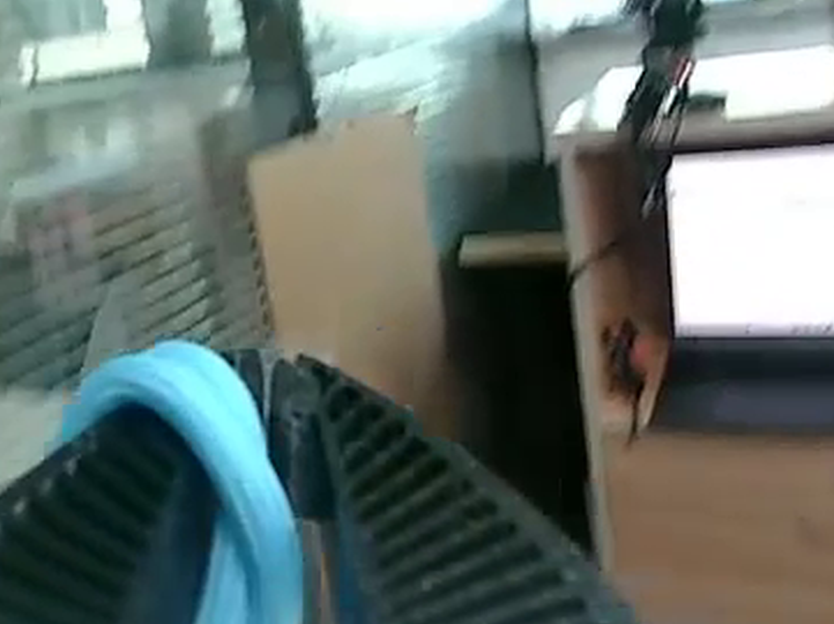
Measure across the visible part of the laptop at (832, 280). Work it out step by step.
Physical size ≈ 39.2 cm
Edge pixels: (832, 144), (832, 433)
Apparent size = 433 − 144 = 289 px
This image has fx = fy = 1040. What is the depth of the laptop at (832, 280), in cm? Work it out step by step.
Depth = focal length × physical size ÷ apparent size = 1040 × 39.2 ÷ 289 = 141.1 cm
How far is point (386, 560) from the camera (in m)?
0.094
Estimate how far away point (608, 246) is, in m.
1.473
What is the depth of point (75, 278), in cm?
106.9
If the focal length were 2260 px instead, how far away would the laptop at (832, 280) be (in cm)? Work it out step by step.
Depth = focal length × physical size ÷ apparent size = 2260 × 39.2 ÷ 289 = 306.5 cm
